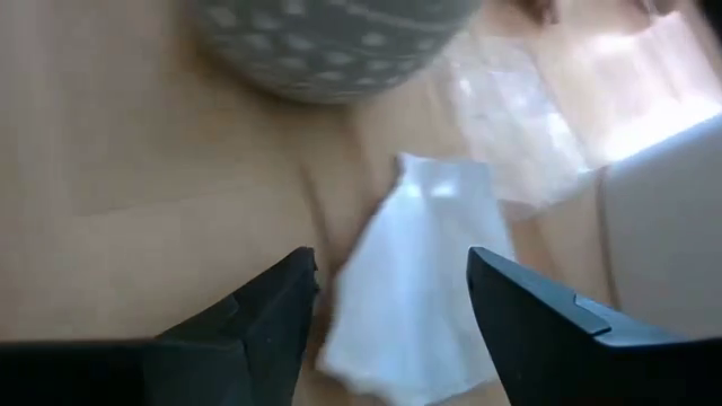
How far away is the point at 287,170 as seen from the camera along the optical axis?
0.100 m

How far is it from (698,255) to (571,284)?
46 mm

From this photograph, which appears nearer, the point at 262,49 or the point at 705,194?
the point at 262,49

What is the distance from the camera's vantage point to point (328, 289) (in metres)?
0.096

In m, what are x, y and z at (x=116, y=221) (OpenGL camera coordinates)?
(-0.053, -0.004, -0.078)

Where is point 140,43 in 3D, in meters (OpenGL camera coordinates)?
(-0.056, 0.041, -0.091)

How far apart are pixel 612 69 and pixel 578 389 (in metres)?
0.214

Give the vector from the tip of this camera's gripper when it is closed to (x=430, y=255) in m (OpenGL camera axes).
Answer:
(0.011, 0.003, -0.004)

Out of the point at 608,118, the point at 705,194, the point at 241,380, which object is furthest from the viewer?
the point at 608,118

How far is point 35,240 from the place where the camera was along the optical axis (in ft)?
0.234

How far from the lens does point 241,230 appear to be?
90 millimetres

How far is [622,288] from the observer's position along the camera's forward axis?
0.508 feet

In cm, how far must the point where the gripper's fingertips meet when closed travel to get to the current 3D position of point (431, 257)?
1.2

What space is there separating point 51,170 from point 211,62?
0.046 meters

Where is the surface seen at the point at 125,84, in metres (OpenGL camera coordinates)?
(-0.057, 0.029, -0.087)

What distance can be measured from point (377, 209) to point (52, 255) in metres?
0.077

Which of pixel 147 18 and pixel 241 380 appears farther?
pixel 147 18

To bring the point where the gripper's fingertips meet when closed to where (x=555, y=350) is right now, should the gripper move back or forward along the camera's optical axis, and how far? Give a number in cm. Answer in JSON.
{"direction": "back", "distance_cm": 4.2}

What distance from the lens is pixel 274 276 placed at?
0.082m

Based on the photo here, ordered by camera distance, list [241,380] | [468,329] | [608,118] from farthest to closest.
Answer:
1. [608,118]
2. [468,329]
3. [241,380]

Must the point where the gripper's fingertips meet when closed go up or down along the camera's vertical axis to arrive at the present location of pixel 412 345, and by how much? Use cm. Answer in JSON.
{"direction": "down", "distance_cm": 2.1}

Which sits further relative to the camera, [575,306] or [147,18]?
[147,18]

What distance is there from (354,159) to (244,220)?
0.125 ft

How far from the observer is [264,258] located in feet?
0.298

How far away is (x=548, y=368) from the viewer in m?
0.069

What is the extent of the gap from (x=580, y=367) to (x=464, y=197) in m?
0.072

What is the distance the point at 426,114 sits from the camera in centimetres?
13.1
